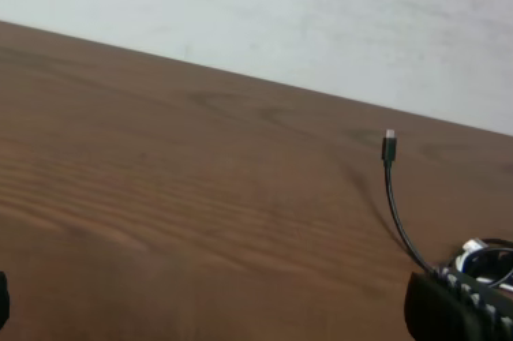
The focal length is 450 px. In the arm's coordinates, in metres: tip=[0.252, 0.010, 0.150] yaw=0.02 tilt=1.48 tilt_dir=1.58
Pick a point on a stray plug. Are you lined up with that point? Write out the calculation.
Stray plug: at (390, 137)
Going straight down, the gripper lands: below the picture
Gap right in the picture: about 0.180 m
Gap up in the picture: about 0.267 m
Picture right, in the arm's axes = (cos(yaw), sin(yaw)) = (cos(0.02), sin(0.02)) = (1.000, 0.020)
Picture up, in the arm's axes = (-sin(yaw), cos(yaw)) = (-0.020, 1.000)
Move = gap right * picture right + gap up * picture up = 0.180 * (1.000, 0.020) + 0.267 * (-0.020, 1.000) = (0.175, 0.271) m
Goal = tip + move = (0.252, 0.010) + (0.175, 0.271) = (0.427, 0.281) m
Distance to move = sqrt(0.175^2 + 0.271^2) = 0.323 m
Lined up (within 0.02 m)? 0.323 >= 0.02, so no
